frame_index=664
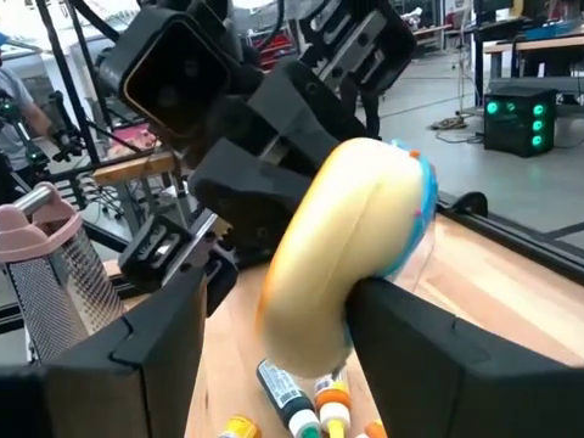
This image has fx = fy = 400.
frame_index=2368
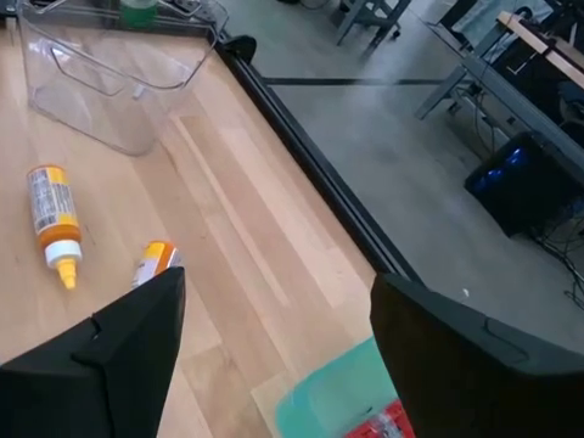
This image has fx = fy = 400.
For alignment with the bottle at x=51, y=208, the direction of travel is left.
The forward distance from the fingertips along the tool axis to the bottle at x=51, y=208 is 22.3 cm.
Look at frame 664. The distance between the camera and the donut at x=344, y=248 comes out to 9.7 cm.
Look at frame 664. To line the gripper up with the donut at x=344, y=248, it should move 1.4 cm to the right and 1.4 cm up.
